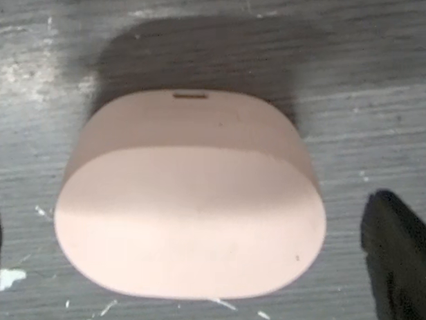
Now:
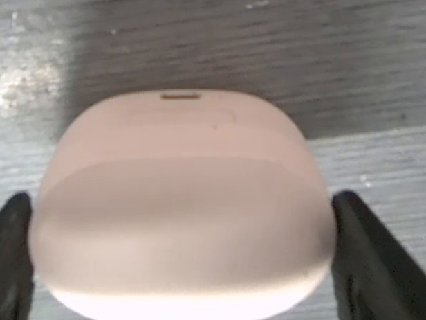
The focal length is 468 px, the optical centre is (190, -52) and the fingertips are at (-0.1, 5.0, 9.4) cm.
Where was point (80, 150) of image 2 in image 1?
[99, 142]
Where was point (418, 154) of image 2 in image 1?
[412, 152]
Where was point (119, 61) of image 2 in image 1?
[142, 63]
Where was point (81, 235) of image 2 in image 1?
[101, 218]
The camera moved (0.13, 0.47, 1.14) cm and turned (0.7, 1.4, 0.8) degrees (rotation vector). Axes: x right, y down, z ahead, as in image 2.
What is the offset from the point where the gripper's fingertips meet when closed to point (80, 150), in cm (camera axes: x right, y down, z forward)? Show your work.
In image 1: (99, 142)
Lens distortion: small
With the camera's turn undone = (99, 142) rotated by (-0.7, -1.4, -0.8) degrees = (89, 151)
Shift in x = 89 − 80 = 9 px, too small to triangulate
Estimated depth ≈ 9.0 cm
Right of the camera ≈ -2.1 cm
Down from the camera ≈ 3.6 cm
Offset = (right, down, depth) − fingertips = (-2.1, 3.6, 9.0) − (-0.1, 5.0, 9.4) = (-2.0, -1.4, -0.4) cm
Would the fingertips close on that exact spot? maybe
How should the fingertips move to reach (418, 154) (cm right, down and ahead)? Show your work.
In image 1: (412, 152)
Lens distortion: small
With the camera's turn undone = (412, 152) rotated by (-0.7, -1.4, -0.8) degrees = (402, 153)
Shift in x = 402 − 418 = -16 px
Pixels from centre = 402 − 190 = 212 px
Depth = (focal length × move right − pixels from centre × move ahead) ÷ shift = (468 × 0.13 − 212 × 1.14) ÷ (-16) = (60.84 − 241.68) ÷ (-16) = -180.84 ÷ (-16) = 11.3 cm
Right of the camera ≈ 5.5 cm
Down from the camera ≈ 4.7 cm
Offset = (right, down, depth) − fingertips = (5.5, 4.7, 11.3) − (-0.1, 5.0, 9.4) = (5.6, -0.3, 1.9) cm
Would the fingertips close on that exact spot? no
